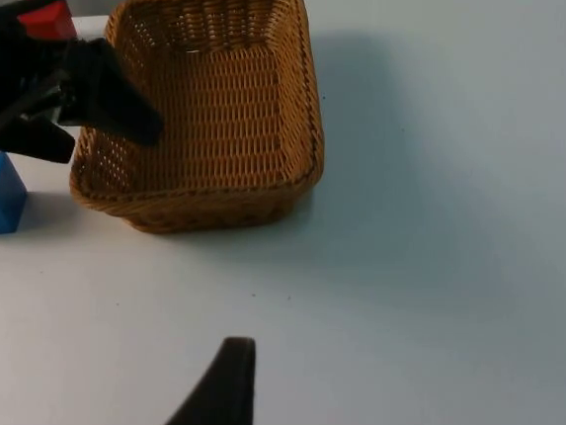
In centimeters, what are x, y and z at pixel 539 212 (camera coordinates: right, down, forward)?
(21.0, 0.0, 49.9)

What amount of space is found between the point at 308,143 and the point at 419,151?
12.6 cm

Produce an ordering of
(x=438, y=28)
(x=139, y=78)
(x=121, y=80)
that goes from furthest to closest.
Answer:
(x=438, y=28) → (x=139, y=78) → (x=121, y=80)

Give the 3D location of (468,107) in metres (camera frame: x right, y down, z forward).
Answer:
(0.181, -0.102, 0.592)

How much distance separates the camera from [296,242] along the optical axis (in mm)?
494

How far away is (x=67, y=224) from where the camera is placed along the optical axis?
0.523 m

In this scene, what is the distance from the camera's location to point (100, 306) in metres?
0.464

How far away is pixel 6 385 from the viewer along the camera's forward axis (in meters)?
0.426

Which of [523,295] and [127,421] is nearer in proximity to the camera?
[127,421]

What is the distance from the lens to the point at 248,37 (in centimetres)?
66.8

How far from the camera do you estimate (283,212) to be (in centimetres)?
49.6

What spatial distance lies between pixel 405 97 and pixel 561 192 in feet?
0.580

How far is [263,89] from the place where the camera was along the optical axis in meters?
0.622

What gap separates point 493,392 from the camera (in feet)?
1.312

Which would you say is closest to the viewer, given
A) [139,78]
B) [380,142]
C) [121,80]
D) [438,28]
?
[121,80]

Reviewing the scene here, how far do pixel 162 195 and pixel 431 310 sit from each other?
8.52 inches

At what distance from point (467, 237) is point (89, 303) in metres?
0.303

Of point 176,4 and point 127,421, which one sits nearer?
point 127,421

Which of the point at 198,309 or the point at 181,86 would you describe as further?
the point at 181,86

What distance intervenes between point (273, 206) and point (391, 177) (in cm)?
12.2

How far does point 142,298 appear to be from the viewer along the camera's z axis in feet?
1.531

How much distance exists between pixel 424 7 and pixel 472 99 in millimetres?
174

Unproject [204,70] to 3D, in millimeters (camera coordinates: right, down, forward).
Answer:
(-84, -153, 652)
